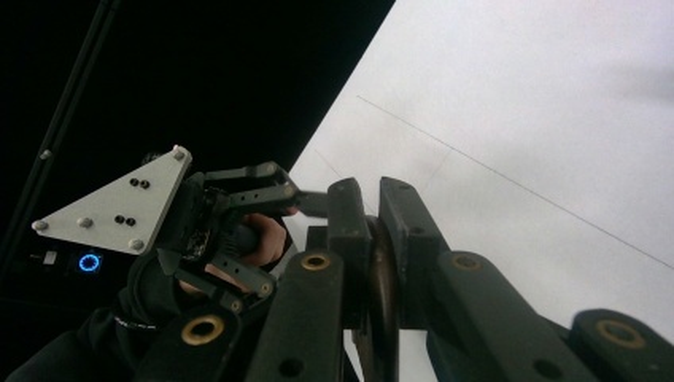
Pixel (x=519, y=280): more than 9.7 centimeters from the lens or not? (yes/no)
Yes
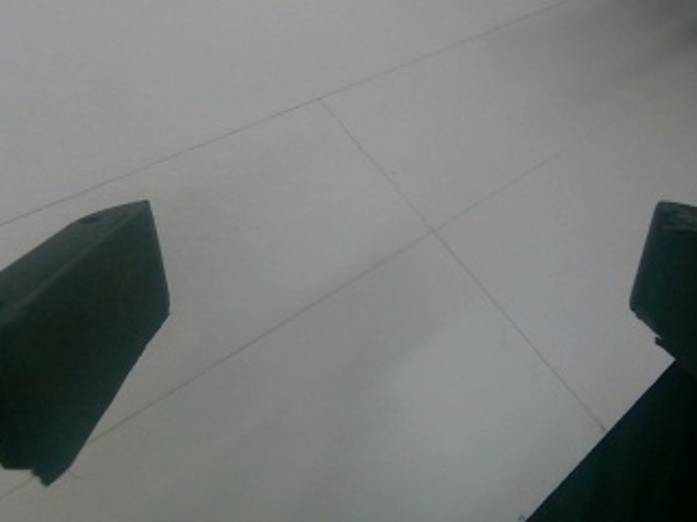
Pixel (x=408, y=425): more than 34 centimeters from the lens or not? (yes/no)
No
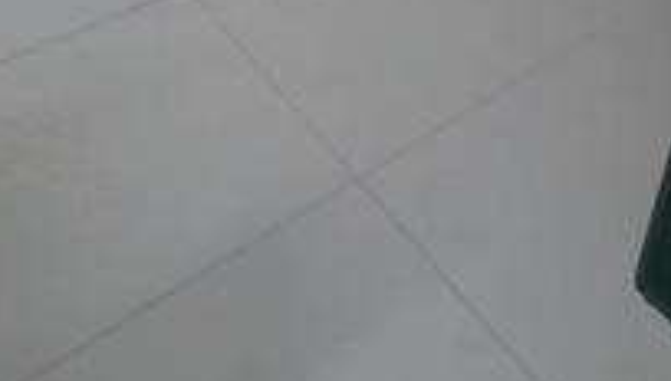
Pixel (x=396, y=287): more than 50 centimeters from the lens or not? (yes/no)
No
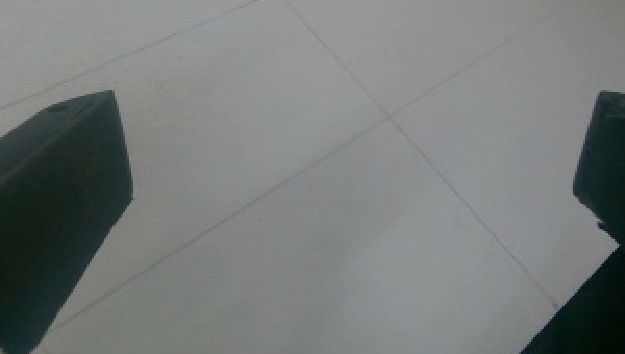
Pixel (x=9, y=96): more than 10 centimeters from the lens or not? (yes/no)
Yes
